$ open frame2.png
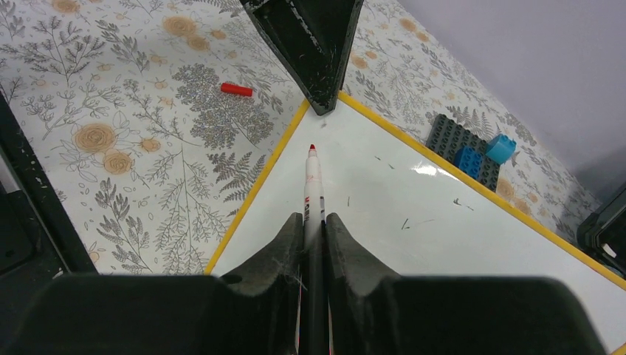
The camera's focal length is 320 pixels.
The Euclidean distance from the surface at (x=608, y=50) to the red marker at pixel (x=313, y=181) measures 60 cm.
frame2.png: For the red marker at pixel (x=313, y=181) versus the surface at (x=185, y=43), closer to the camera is the red marker at pixel (x=313, y=181).
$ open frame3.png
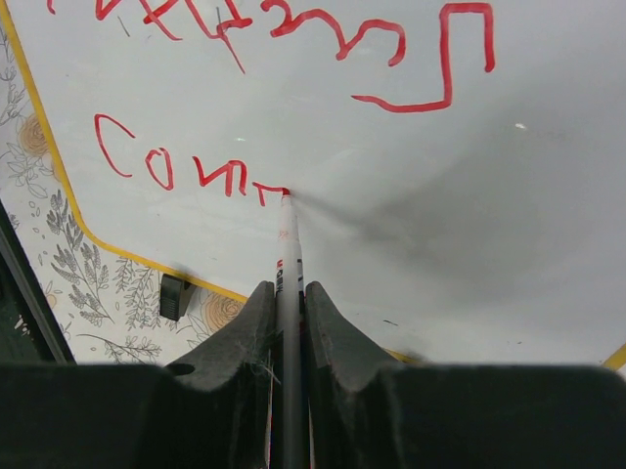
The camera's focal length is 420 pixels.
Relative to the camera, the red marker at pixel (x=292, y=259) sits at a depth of 15 cm.
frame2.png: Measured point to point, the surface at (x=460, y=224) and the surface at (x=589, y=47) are 50 cm apart.
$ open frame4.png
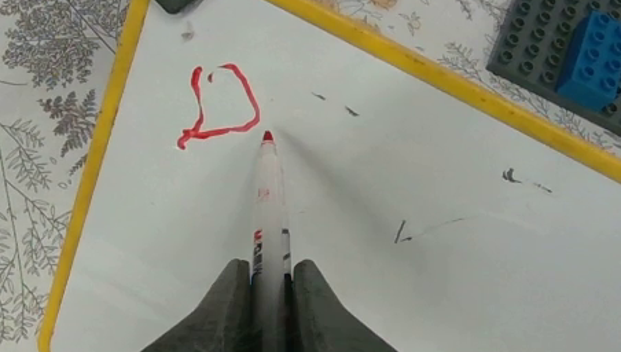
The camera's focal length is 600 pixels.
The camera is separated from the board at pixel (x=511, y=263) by 20 cm.
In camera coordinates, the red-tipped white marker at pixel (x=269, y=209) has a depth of 16 cm.
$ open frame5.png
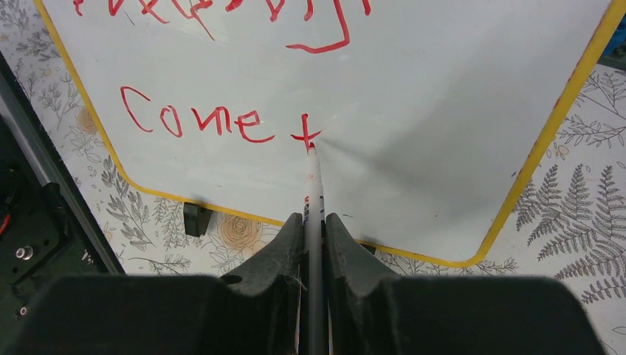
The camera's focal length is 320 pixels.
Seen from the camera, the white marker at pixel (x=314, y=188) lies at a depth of 16 cm.
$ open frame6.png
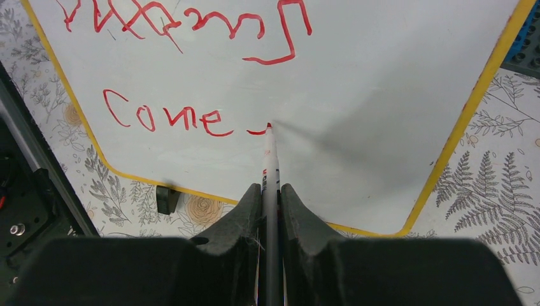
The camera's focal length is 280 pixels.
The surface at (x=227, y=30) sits 16 cm from the camera.
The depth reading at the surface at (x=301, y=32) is 15 cm.
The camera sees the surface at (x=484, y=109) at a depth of 27 cm.
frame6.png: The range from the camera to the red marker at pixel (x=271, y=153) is 16 cm.
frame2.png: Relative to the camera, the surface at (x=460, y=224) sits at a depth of 24 cm.
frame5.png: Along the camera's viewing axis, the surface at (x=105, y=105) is 23 cm out.
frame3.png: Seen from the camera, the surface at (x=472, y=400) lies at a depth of 3 cm.
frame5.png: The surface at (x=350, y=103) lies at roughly 17 cm from the camera.
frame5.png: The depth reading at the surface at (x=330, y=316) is 10 cm.
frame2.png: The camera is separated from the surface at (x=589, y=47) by 51 cm.
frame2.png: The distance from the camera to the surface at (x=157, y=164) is 36 cm.
